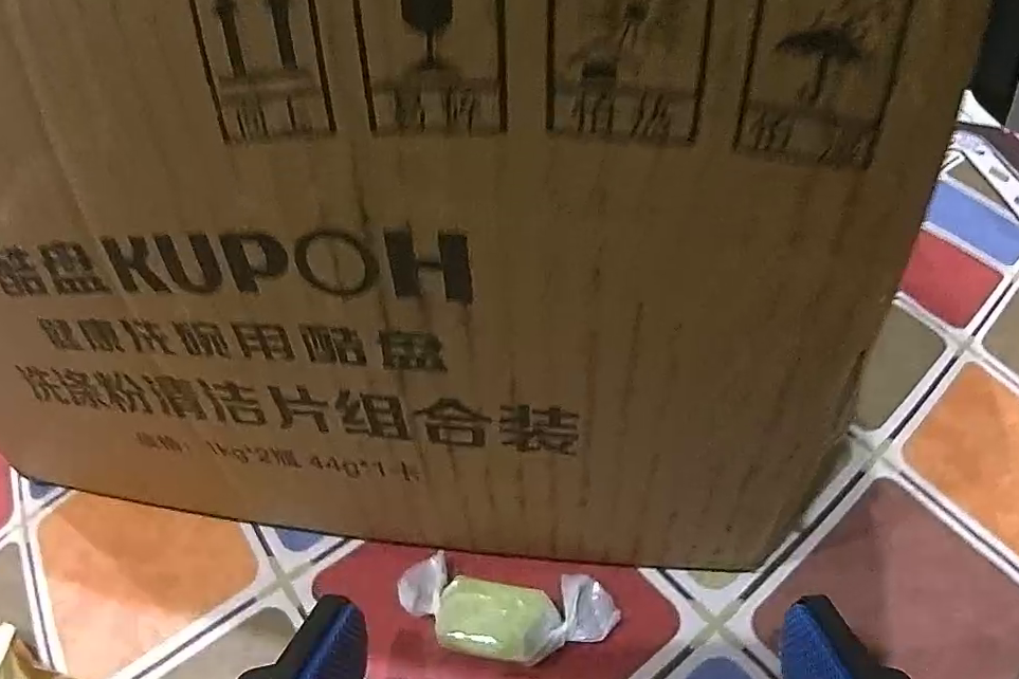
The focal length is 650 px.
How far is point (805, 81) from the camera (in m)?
0.060
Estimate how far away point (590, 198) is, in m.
0.075
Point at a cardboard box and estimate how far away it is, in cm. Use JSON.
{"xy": [460, 159], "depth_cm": 7.2}
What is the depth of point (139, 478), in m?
0.143
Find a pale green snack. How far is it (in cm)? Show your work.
Position in the image: (496, 621)
Edges: (437, 610), (557, 632)
Size in the image = sqrt((557 - 437)^2 + (632 - 610)^2) = 122 px
True size ≈ 2.6 cm
Depth = focal length * true size / size in the image = 650 * 2.6 / 122 = 13.9 cm
